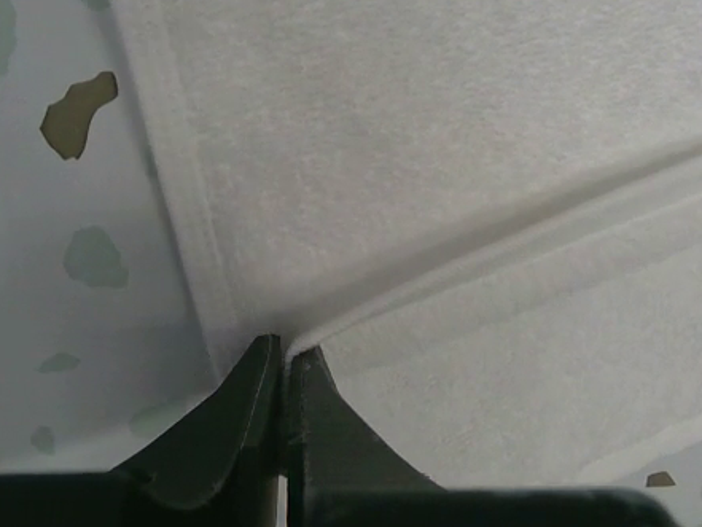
What's the camera's distance to the spot at pixel (97,467)?
a. 7 cm
b. 4 cm
c. 2 cm
d. 15 cm
-> d
What's the camera's distance to the spot at pixel (276,304)?
a. 15 cm
b. 32 cm
-> a
What's the camera's distance to the spot at pixel (663,454)?
a. 47 cm
b. 24 cm
-> b
What's the camera's distance to the spot at pixel (81,390)?
a. 14 cm
b. 10 cm
-> a
